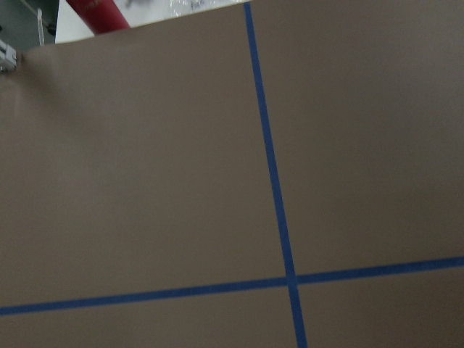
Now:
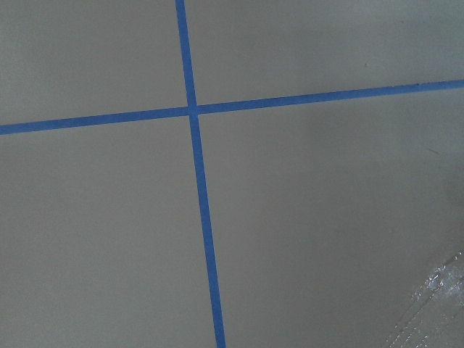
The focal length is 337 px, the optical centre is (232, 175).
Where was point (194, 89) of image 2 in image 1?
[292, 258]
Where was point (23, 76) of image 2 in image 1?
[138, 248]
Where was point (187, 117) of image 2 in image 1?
[285, 287]
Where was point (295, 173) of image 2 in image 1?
out of view
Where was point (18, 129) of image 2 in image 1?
[130, 299]
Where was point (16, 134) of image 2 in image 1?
[128, 303]
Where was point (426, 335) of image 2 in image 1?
out of view
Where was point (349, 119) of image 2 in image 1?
out of view
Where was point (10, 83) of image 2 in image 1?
[127, 255]
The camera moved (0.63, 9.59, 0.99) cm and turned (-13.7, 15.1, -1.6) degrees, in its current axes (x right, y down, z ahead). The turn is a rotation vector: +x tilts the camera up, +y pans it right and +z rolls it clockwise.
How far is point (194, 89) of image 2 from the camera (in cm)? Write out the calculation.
In image 1: (292, 258)
Lens distortion: small
Corrected for the turn = (292, 258) rotated by (13.7, -15.1, 1.6) degrees = (201, 175)
Shift in y = 175 - 89 = 86 px
Pixels from centre = 175 - 175 = 0 px
Depth = (focal length * move down - pixels from centre * move ahead) / shift = (337 * 9.59 - 0 * 0.99) / 86 = (3231.83 - 0) / 86 = 3231.83 / 86 = 37.6 cm
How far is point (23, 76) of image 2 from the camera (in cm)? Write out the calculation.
In image 1: (138, 248)
Lens distortion: small
Corrected for the turn = (138, 248) rotated by (13.7, -15.1, 1.6) degrees = (34, 165)
Shift in y = 165 - 76 = 89 px
Pixels from centre = 165 - 175 = -10 px
Depth = (focal length * move down - pixels from centre * move ahead) / shift = (337 * 9.59 - (-10) * 0.99) / 89 = (3231.83 - (-9.9)) / 89 = 3241.73 / 89 = 36.4 cm
